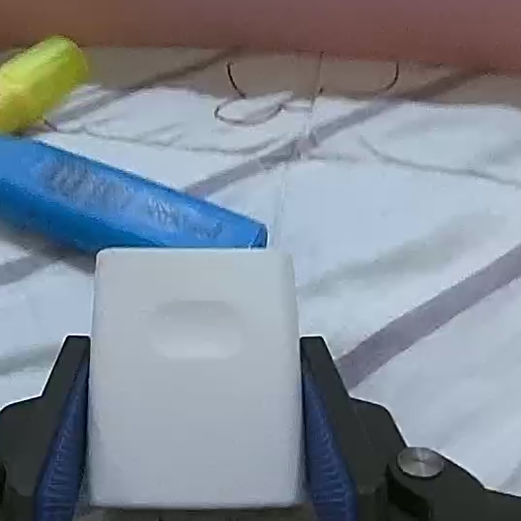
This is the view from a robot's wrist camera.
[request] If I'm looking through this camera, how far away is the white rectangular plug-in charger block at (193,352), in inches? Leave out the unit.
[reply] 4
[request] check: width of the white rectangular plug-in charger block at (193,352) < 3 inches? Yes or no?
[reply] Yes
